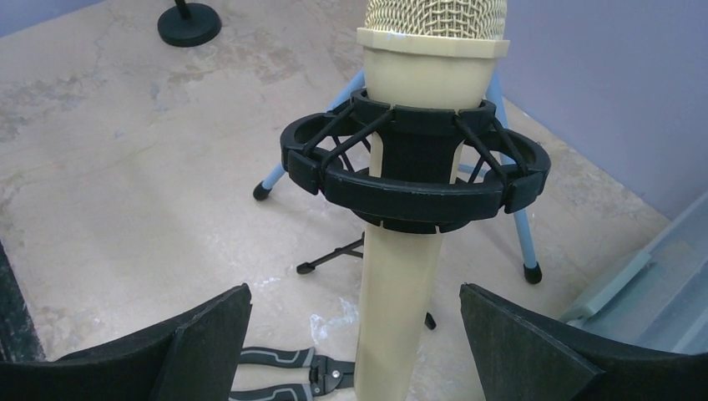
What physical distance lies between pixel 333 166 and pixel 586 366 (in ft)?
0.253

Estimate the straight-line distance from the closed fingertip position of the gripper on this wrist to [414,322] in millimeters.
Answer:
38

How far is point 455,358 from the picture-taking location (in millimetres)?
397

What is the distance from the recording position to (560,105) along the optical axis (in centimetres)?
53.2

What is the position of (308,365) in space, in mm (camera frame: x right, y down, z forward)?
(-55, 170, 382)

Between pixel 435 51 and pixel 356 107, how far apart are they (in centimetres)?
3.2

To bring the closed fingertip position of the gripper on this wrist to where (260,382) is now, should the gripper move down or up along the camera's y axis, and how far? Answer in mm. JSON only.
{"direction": "down", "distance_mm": 151}

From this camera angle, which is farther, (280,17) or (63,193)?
(280,17)

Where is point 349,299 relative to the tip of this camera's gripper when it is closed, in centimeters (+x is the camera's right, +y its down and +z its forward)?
(-1.1, 7.5, 28.0)

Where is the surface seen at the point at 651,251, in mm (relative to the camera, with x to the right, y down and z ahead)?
(272, 44, 334)

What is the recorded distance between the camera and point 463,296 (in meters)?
0.141

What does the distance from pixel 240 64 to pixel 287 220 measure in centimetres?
31.6

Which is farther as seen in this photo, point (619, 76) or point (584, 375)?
point (619, 76)

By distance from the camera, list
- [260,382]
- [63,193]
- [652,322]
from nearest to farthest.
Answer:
[652,322] < [260,382] < [63,193]

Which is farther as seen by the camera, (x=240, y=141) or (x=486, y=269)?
(x=240, y=141)

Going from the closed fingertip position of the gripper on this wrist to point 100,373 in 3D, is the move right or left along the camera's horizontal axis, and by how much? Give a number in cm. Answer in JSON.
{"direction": "left", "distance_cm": 4.1}

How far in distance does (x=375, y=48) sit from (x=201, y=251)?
0.407 meters

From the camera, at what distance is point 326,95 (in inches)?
23.08

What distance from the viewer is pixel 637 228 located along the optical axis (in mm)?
483

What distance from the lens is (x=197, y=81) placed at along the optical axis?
594 mm

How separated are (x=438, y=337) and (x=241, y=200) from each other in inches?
11.93

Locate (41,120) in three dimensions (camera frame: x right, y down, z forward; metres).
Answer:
(-0.486, -0.128, 0.545)

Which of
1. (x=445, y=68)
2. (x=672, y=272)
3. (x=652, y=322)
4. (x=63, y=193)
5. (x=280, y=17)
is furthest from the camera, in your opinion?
(x=280, y=17)

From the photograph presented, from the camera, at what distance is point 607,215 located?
1.614 feet

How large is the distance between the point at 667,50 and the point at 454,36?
0.447m

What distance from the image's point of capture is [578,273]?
1.473 feet

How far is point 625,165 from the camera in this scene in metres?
0.501
